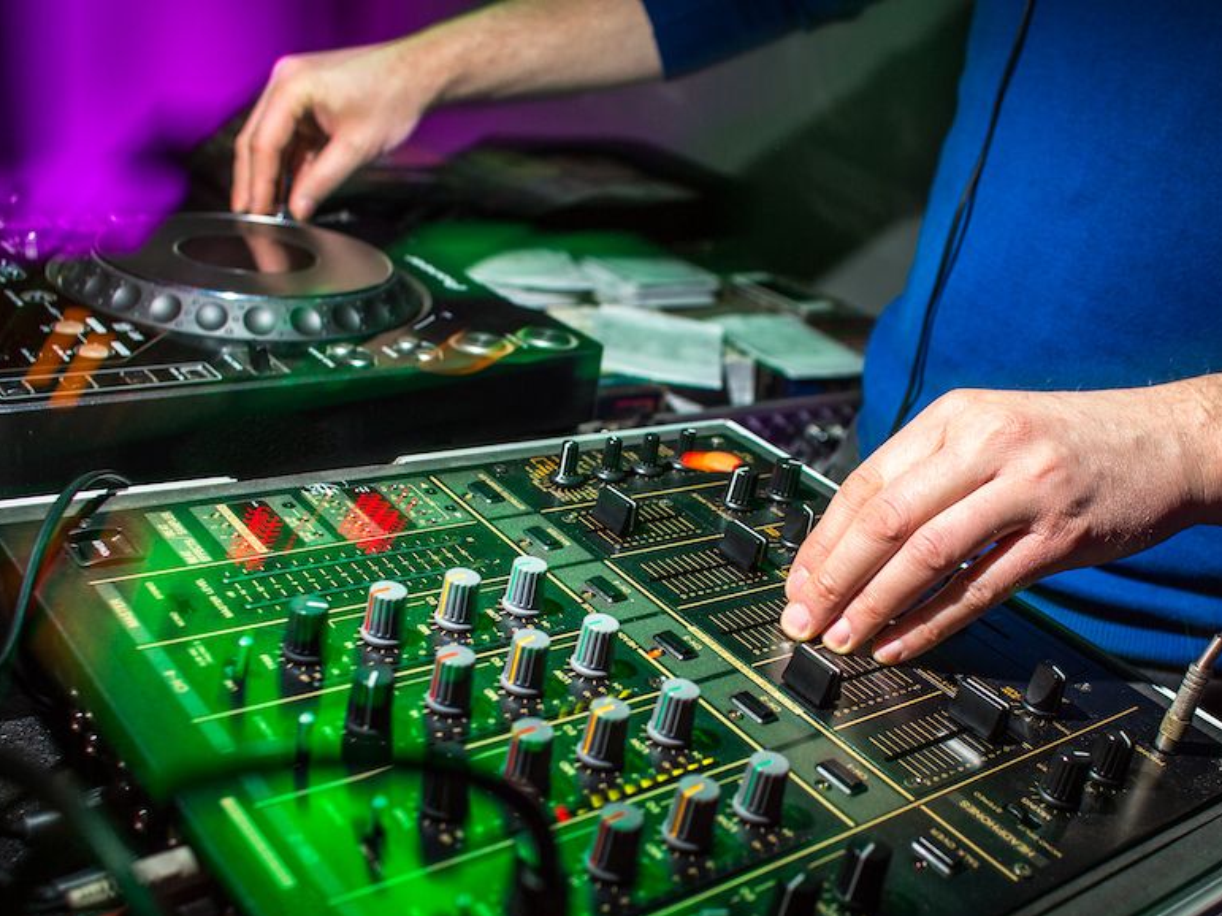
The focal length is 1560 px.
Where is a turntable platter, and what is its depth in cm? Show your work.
Position in the image: (246, 282)
Endpoints: (48, 271), (425, 290)
Size in the image = √((425 - 48)² + (290 - 271)²) = 377 px
True size ≈ 19.1 cm
Depth = focal length · true size / size in the image = 1560 · 19.1 / 377 = 79.0 cm
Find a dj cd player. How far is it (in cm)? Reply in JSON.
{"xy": [178, 351], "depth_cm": 73.8}
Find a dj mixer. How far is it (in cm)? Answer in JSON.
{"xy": [637, 766], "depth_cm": 54.9}
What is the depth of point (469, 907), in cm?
47.7
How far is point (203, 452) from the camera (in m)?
0.716
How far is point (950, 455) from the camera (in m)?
0.620
